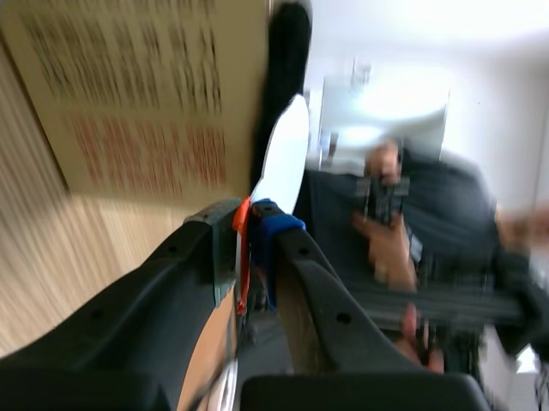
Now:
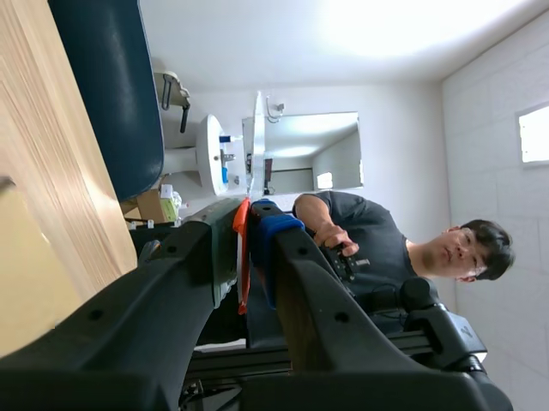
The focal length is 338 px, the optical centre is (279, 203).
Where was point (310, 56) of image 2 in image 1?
[410, 20]
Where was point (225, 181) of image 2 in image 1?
hidden
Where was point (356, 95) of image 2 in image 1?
[448, 74]
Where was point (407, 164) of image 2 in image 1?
[489, 157]
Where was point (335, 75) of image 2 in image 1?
[431, 48]
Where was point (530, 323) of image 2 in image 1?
out of view
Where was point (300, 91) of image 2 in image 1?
[389, 60]
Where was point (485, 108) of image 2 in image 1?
out of view
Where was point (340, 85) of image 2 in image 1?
[433, 60]
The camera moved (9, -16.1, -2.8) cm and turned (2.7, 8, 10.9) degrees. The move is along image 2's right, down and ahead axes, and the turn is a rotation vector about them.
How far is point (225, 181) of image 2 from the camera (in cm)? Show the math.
In image 1: hidden, so can't triangulate
Depth ≈ 255.2 cm
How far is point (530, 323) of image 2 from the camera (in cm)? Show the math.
In image 1: out of view, so can't triangulate
Depth ≈ 199.8 cm
